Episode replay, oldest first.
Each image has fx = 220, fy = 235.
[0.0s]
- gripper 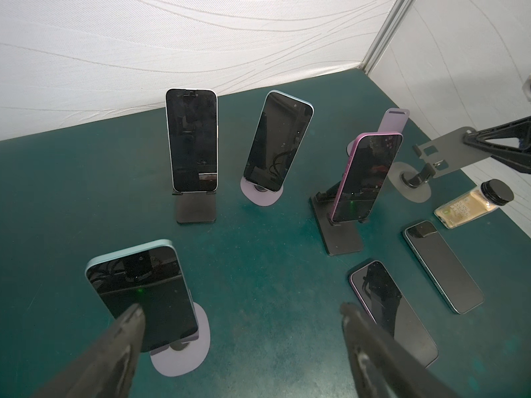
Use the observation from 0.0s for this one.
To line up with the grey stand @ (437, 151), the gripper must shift right.
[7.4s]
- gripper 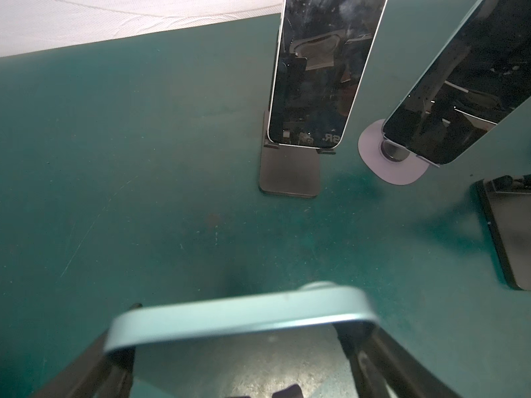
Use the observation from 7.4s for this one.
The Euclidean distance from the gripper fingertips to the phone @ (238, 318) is 1.9 inches.
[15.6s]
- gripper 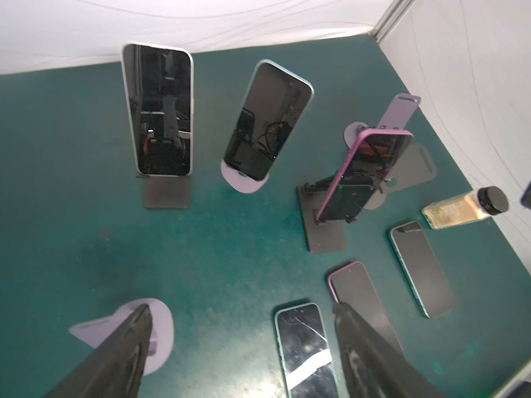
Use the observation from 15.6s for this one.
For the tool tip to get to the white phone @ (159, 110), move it 3.7 inches to the left, 1.9 inches up and 8.5 inches forward.
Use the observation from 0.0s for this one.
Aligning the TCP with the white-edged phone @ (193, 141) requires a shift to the left.
